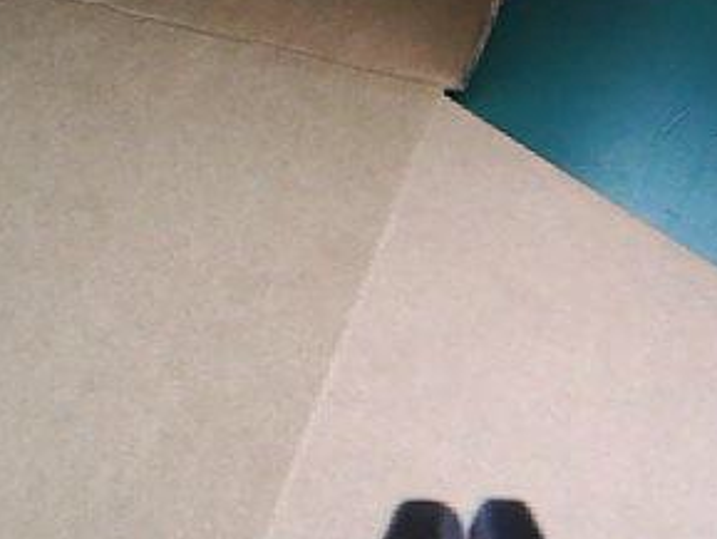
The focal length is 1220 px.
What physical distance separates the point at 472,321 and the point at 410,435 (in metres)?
0.032

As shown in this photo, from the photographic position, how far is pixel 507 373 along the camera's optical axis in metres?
0.287

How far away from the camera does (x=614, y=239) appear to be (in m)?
0.299

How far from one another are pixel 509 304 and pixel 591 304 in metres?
0.020

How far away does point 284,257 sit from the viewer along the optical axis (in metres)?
0.305

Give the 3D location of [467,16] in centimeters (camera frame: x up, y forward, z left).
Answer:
(6.9, 33.1, -3.0)

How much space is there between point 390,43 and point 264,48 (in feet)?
0.112

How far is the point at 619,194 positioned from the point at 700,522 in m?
0.084

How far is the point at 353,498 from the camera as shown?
0.911ft

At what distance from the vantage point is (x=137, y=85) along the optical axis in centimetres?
33.1

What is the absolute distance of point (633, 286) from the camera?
29.3 cm

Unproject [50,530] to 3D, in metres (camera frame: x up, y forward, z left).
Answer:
(-0.058, 0.282, 0.068)

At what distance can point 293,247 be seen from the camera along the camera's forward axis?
0.306 metres

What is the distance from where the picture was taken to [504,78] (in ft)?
1.058

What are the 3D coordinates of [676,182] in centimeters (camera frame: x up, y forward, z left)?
(2.2, 30.4, -8.0)

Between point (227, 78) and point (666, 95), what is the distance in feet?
0.381

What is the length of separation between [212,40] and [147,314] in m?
0.081

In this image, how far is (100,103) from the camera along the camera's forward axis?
33.0cm
